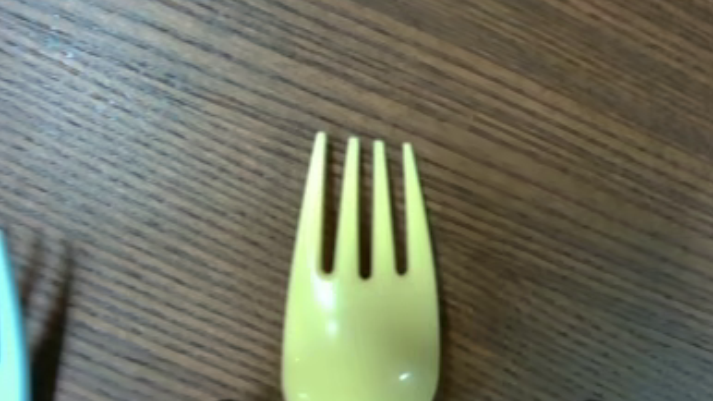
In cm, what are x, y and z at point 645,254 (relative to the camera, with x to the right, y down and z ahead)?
(5.7, 1.1, 11.3)

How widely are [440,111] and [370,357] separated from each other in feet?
0.15

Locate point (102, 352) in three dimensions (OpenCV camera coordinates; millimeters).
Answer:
(-43, 26, 107)

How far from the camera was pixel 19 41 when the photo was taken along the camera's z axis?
107 mm

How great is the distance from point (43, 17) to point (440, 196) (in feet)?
0.24

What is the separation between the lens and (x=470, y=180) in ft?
0.36

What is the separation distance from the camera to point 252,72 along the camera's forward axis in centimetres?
10.9

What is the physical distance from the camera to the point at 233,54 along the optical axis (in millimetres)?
109

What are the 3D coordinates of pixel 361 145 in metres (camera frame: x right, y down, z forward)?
(0.001, -0.010, 0.110)

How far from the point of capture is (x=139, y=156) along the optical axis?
108 millimetres

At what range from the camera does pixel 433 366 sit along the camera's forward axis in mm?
108

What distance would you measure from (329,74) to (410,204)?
28 millimetres

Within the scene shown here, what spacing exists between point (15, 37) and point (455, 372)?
0.10 meters

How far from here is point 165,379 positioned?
4.23 inches

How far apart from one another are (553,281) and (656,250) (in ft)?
0.07

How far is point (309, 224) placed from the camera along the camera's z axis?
108 mm

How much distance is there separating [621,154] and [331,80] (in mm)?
58

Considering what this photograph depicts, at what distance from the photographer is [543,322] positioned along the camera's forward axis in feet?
0.37
